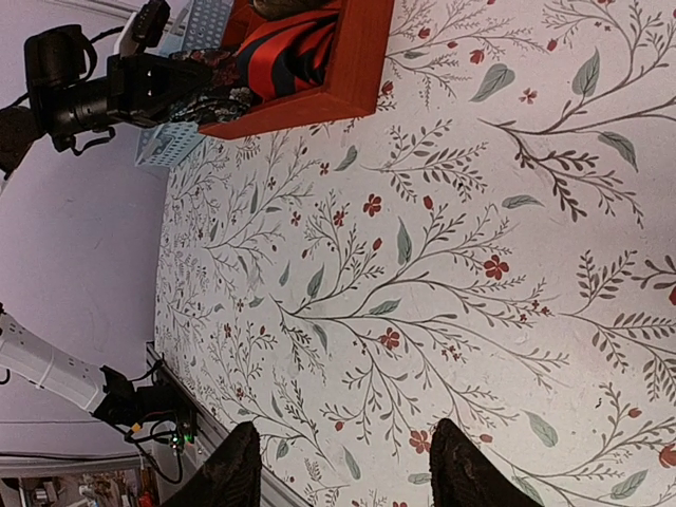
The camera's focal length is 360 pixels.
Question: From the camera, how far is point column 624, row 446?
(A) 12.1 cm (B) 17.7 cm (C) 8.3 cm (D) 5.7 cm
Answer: A

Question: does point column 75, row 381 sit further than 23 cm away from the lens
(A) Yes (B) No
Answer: A

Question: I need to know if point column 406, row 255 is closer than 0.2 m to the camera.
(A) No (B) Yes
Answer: A

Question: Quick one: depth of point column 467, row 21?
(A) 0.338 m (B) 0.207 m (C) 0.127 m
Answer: B

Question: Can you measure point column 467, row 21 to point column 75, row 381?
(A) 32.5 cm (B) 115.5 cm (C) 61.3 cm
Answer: C

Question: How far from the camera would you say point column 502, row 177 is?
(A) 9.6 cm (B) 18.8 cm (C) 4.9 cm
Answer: B

